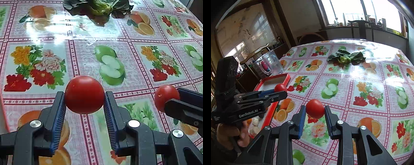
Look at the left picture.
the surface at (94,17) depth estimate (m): 0.315
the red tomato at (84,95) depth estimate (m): 0.107
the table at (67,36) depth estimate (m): 0.263
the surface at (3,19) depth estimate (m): 0.241
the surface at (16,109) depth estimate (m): 0.170
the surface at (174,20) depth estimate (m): 0.410
